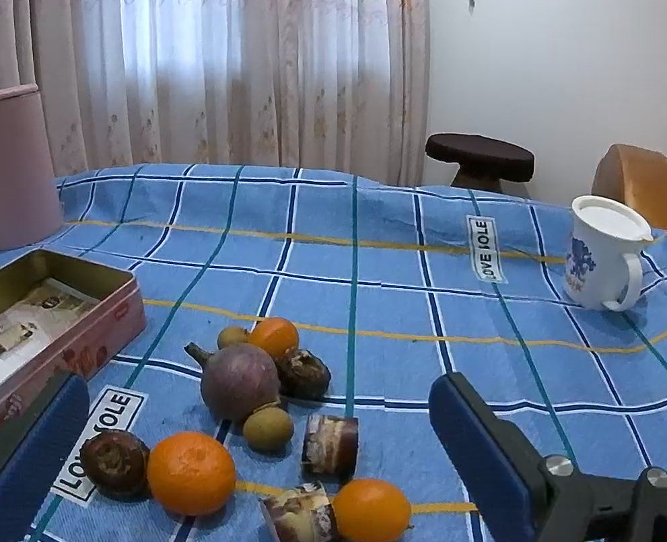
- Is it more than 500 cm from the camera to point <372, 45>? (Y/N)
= N
